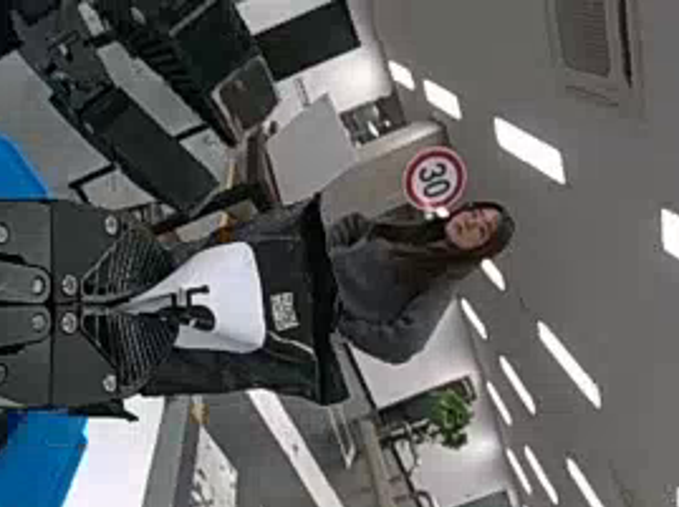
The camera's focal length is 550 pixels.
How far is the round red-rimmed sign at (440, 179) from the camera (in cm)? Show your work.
True size ≈ 44.7 cm
Endpoints: (405, 179), (465, 179)
Size in the image = 465 - 405 = 60 px
Distance from the camera = focal length × true size / size in the image = 550 × 44.7 / 60 = 409.8 cm
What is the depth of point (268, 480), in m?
3.583
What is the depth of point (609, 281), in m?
3.860
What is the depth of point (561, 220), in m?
4.248
